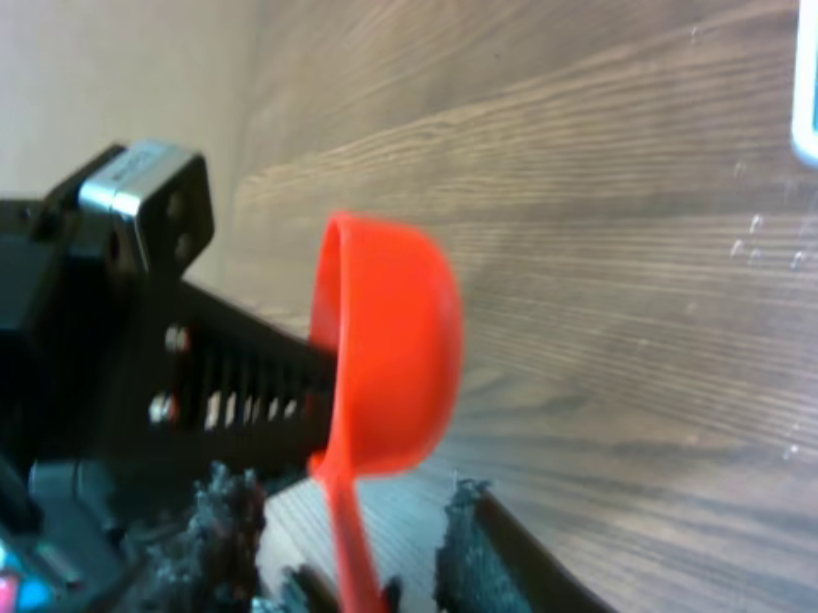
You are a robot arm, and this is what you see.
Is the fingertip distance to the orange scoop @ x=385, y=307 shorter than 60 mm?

yep

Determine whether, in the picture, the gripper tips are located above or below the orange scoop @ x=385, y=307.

below

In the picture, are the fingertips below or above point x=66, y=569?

above

